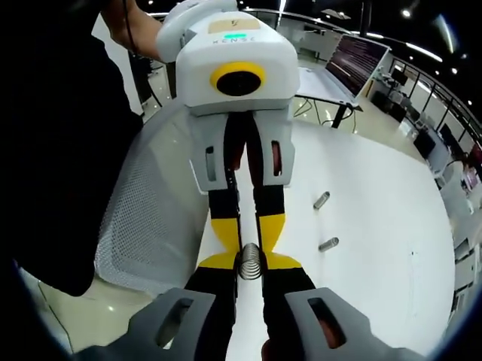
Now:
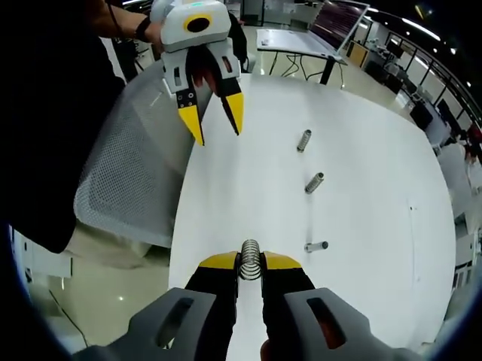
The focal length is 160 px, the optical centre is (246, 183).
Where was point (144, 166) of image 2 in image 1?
[162, 218]
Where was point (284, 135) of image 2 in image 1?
[301, 191]
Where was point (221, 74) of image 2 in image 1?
moved
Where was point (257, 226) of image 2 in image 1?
hidden
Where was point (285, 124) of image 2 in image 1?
[302, 178]
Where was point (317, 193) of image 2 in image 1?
[329, 251]
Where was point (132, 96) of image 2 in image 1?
[149, 139]
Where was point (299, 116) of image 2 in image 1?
[315, 168]
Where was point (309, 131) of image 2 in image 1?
[327, 194]
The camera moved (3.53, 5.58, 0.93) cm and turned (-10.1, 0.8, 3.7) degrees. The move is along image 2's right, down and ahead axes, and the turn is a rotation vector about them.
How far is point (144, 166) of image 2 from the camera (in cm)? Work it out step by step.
In image 1: (162, 218)
Lens distortion: too large to triangulate
Estimated depth ≈ 23.9 cm
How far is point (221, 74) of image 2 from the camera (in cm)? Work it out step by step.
In image 1: it moved, so can't triangulate
Estimated depth ≈ 14.3 cm
